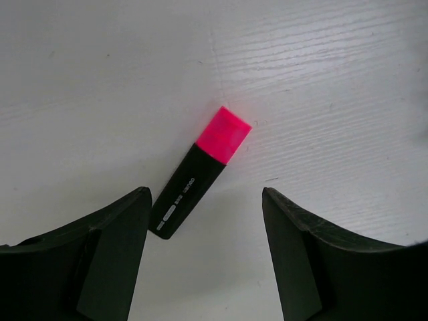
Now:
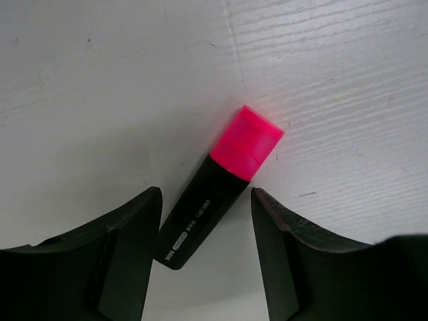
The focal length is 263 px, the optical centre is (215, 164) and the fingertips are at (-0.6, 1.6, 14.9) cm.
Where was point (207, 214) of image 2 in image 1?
[192, 190]
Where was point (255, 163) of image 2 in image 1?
[230, 151]
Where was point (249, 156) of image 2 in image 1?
[226, 145]
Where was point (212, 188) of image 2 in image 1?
[197, 169]
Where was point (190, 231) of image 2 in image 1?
[178, 204]
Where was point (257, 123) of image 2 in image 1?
[232, 120]
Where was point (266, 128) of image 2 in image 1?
[239, 124]
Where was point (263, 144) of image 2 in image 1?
[237, 136]
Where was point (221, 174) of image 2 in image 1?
[204, 157]
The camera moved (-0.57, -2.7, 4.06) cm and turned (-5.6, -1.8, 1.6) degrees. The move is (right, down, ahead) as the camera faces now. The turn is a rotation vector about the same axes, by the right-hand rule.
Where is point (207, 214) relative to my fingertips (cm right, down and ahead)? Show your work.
In image 1: (192, 190)
Lens distortion: small
With the camera's turn undone = (192, 190) rotated by (5.6, 1.8, -1.6) degrees = (201, 165)
Shift in y = 165 - 214 = -49 px
Pixels from centre = 165 - 164 = 1 px
Depth = (focal length * move down - pixels from centre * move ahead) / shift = (263 * (-2.7) - 1 * 4.06) / (-49) = (-710.1 - 4.06) / (-49) = -714.16 / (-49) = 14.6 cm
Right of the camera = (x - centre x) * depth / focal length = (207 - 215) * 14.6 / 263 = -0.4 cm
Down from the camera = (y - centre y) * depth / focal length = (214 - 164) * 14.6 / 263 = 2.8 cm
From the fingertips = (right, down, depth) - fingertips = (-0.4, 2.8, 14.6) - (-0.6, 1.6, 14.9) = (0.2, 1.2, -0.3) cm
Between the fingers? yes
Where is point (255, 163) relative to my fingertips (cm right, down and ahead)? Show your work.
In image 1: (230, 151)
Lens distortion: small
With the camera's turn undone = (230, 151) rotated by (5.6, 1.8, -1.6) degrees = (238, 124)
Shift in y = 124 - 163 = -39 px
Pixels from centre = 124 - 164 = -40 px
Depth = (focal length * move down - pixels from centre * move ahead) / shift = (263 * (-2.7) - (-40) * 4.06) / (-39) = (-710.1 - (-162.4)) / (-39) = -547.7 / (-39) = 14.0 cm
Right of the camera = (x - centre x) * depth / focal length = (255 - 215) * 14.0 / 263 = 2.1 cm
Down from the camera = (y - centre y) * depth / focal length = (163 - 164) * 14.0 / 263 = -0.1 cm
From the fingertips = (right, down, depth) - fingertips = (2.1, -0.1, 14.0) - (-0.6, 1.6, 14.9) = (2.7, -1.7, -0.9) cm
Between the fingers? maybe
